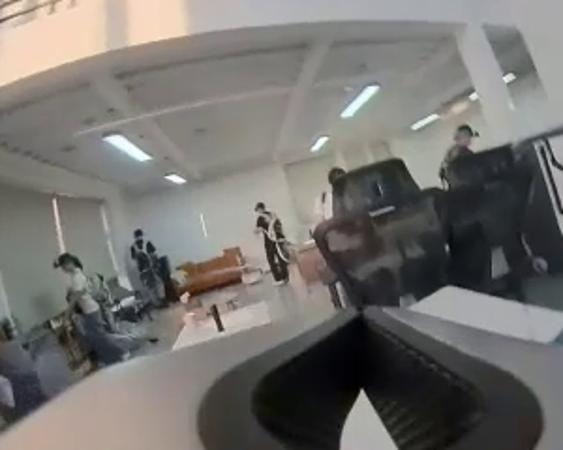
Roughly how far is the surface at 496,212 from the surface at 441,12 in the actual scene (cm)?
223.2
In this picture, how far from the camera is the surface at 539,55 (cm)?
200.8
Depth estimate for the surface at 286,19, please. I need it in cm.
177.8
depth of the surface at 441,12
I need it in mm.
1940
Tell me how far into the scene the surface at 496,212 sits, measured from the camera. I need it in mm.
1132
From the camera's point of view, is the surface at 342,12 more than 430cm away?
no
